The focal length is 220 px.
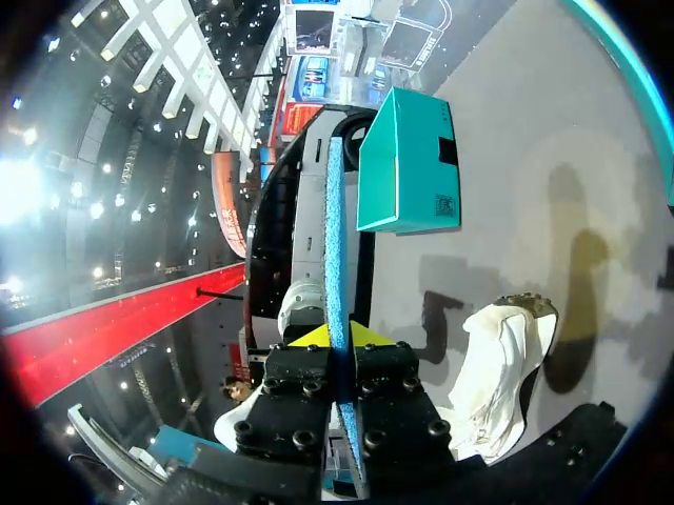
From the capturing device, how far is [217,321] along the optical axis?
18.248 feet

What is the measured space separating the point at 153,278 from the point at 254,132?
5.257 m

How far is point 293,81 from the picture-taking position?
224.87 inches

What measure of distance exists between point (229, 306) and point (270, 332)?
12.862 feet

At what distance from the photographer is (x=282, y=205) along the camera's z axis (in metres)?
2.652

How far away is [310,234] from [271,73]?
6.990m

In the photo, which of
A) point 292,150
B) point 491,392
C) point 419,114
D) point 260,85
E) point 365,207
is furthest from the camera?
point 260,85

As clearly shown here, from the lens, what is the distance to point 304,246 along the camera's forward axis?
2.626 meters

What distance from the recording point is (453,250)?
0.420m

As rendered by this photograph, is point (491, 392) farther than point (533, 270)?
No

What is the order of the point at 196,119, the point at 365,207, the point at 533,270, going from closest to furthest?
1. the point at 533,270
2. the point at 365,207
3. the point at 196,119

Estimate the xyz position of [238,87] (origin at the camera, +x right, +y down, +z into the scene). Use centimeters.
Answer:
(-345.2, -517.8, 555.3)

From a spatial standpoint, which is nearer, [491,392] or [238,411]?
[491,392]

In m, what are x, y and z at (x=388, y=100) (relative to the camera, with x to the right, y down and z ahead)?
(0.107, -0.330, 0.436)

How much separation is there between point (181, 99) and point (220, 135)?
193.4cm

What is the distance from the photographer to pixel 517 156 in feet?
0.774

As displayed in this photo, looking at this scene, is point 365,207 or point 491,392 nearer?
point 491,392

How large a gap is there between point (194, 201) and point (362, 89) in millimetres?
5486

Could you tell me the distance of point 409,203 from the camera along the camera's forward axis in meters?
0.380

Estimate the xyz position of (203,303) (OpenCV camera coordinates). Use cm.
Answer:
(-413.3, 182.3, 560.0)

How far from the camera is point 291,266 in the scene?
267.7cm

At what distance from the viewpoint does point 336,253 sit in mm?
96

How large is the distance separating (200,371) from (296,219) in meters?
6.280
